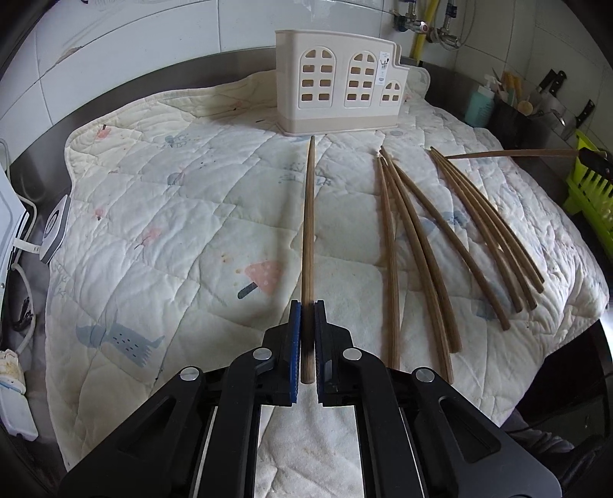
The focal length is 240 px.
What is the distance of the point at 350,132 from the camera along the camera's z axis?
0.297 meters

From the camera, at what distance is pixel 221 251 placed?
166 mm

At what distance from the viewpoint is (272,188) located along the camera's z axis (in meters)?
0.212

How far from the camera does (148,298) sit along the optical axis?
0.450 feet

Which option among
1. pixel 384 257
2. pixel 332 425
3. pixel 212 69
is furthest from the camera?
pixel 212 69

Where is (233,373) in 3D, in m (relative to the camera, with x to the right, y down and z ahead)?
(-0.025, 0.042, 0.067)

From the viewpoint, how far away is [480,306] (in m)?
0.147

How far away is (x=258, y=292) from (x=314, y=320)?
5.3 centimetres

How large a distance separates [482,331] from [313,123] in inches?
11.56

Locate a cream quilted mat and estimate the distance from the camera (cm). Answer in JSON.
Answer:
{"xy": [191, 215], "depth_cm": 18.8}

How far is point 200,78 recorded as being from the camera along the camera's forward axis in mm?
271

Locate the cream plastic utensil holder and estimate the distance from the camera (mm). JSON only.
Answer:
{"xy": [336, 88], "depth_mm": 246}

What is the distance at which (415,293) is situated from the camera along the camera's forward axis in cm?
15.3

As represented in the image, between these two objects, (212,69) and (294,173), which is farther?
(212,69)

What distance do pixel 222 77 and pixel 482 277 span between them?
43.0 centimetres

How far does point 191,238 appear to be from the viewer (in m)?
0.172

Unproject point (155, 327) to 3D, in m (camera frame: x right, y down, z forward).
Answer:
(-0.101, 0.053, 0.125)

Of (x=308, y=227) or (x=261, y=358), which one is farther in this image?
(x=308, y=227)

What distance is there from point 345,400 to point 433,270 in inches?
5.19

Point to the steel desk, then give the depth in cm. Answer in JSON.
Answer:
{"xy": [238, 60], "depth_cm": 27.6}
